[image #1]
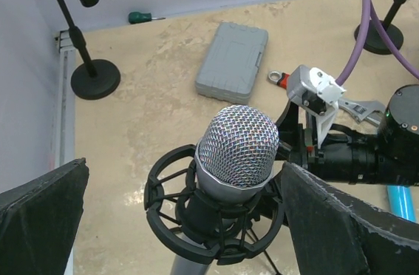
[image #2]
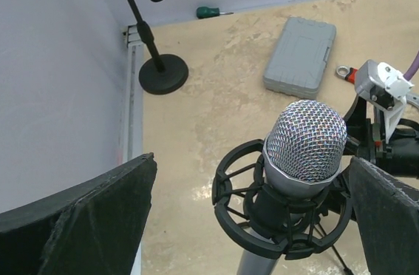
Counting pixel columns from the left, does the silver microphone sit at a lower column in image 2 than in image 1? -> no
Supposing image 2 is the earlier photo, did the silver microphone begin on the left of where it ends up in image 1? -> no
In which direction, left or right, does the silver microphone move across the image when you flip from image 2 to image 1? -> left
